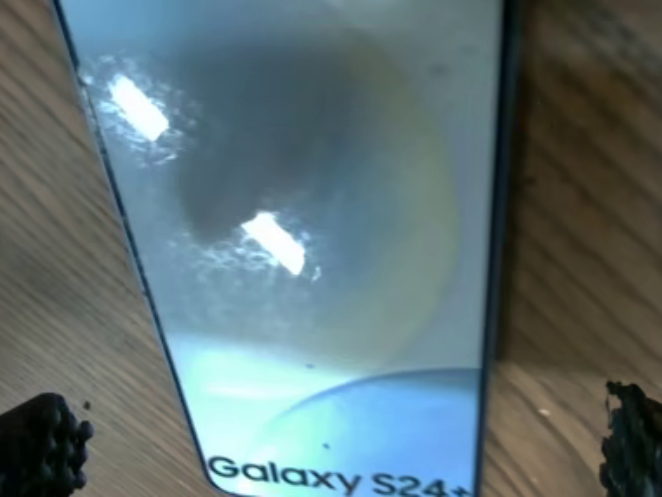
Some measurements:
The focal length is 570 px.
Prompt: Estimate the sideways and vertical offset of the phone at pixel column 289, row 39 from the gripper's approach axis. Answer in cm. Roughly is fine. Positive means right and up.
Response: [-1, 6]

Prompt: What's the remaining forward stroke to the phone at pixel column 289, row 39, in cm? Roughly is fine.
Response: 2

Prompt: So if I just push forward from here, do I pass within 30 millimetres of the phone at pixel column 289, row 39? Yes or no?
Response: no

